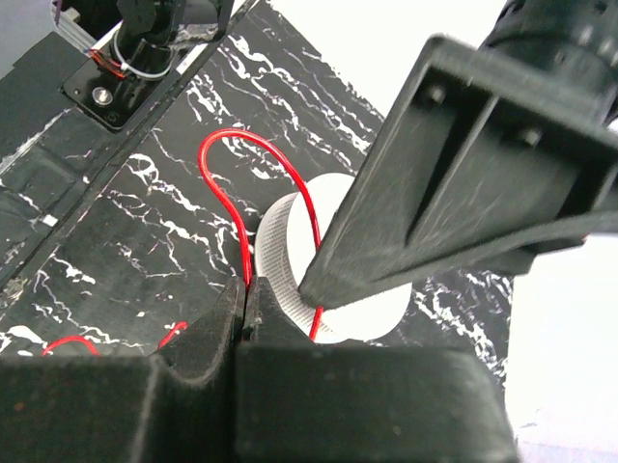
Does the camera see point (x=368, y=194) at a greater distance than point (x=78, y=239)? Answer: no
Does the camera see point (x=168, y=211) at a greater distance than point (x=536, y=145)? Answer: yes
Does the camera see point (x=113, y=340) at a greater distance than point (x=485, y=131)? Answer: yes
